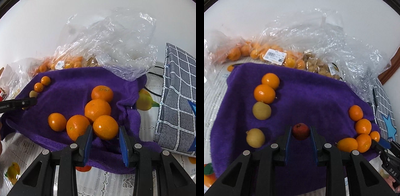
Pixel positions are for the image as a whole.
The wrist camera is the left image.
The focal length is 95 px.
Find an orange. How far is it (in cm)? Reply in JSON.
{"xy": [105, 127], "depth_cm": 10.8}
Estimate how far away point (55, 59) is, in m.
0.339
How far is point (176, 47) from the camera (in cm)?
20.7
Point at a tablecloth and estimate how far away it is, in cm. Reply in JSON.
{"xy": [119, 183], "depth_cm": 9.3}
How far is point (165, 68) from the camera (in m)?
0.204
